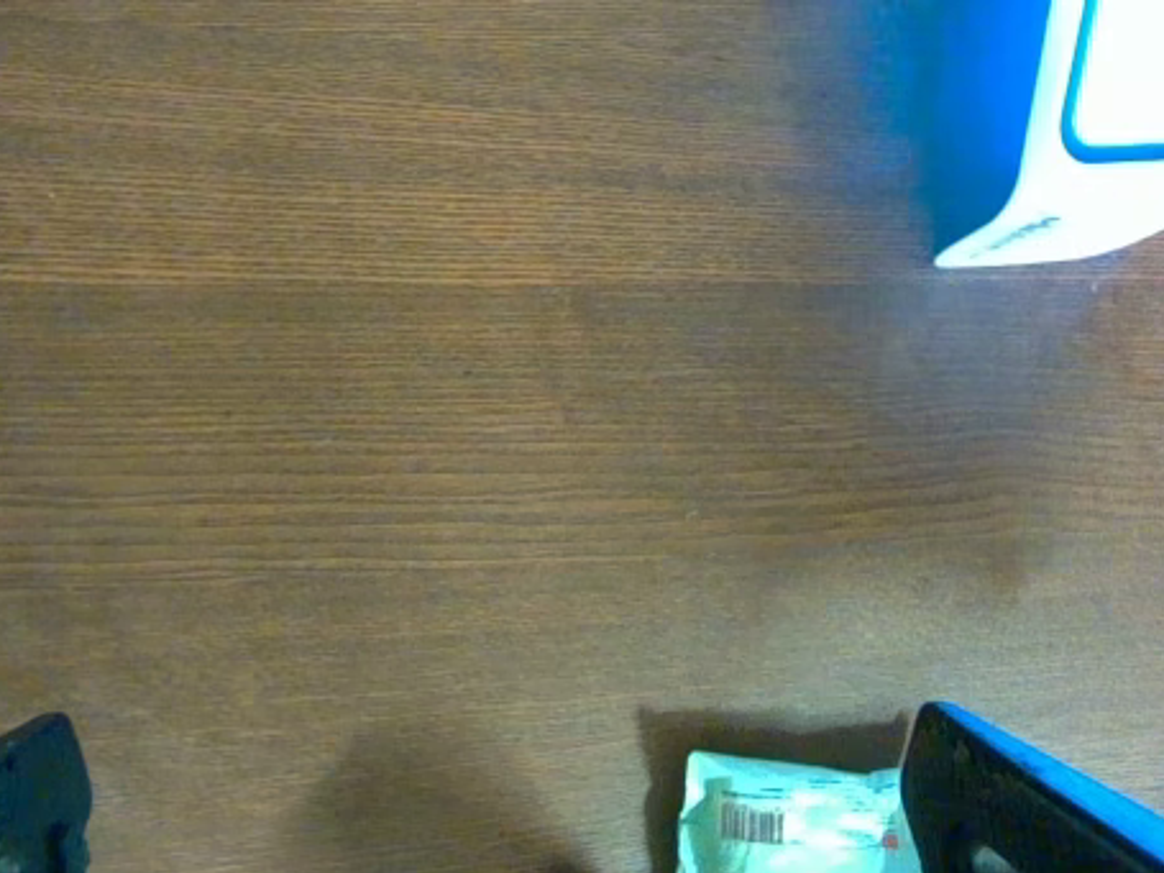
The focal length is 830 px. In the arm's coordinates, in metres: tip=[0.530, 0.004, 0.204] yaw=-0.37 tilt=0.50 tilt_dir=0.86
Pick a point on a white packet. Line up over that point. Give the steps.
White packet: at (796, 846)
Where the gripper would land: (394, 559)
Gap right in the image ~ 0.147 m
Gap up in the image ~ -0.106 m
Image right, in the arm's axes = (cos(yaw), sin(yaw)) = (cos(-0.37), sin(-0.37)) = (0.932, -0.362)
Image up, in the arm's axes = (-sin(yaw), cos(yaw)) = (0.362, 0.932)
Move = gap right * image right + gap up * image up = 0.147 * (0.932, -0.362) + (-0.106) * (0.362, 0.932) = (0.099, -0.152) m
Target = tip + move = (0.530, 0.004) + (0.099, -0.152) = (0.629, -0.148) m
Distance to move = sqrt(0.099**2 + (-0.152)**2) = 0.181 m
Already lined up (within 0.02 m)? 0.181 >= 0.02, so no
